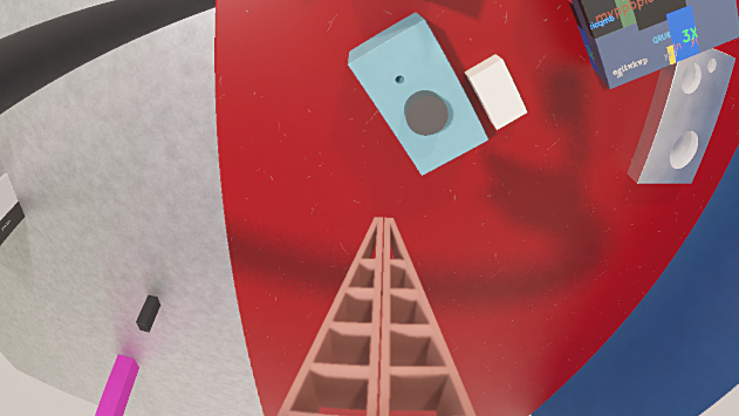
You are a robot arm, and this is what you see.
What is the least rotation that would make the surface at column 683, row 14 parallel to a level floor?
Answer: ~14 deg
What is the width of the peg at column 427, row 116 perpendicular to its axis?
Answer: ~29 mm
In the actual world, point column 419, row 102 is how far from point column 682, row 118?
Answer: ~283 mm
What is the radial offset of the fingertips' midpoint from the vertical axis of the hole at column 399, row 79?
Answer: ~22 mm
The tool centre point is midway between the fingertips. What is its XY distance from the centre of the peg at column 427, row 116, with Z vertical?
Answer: ~38 mm
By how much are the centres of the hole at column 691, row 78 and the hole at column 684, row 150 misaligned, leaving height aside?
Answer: ~84 mm
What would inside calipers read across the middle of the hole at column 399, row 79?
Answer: ~6 mm
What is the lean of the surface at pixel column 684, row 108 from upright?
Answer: ~90 deg
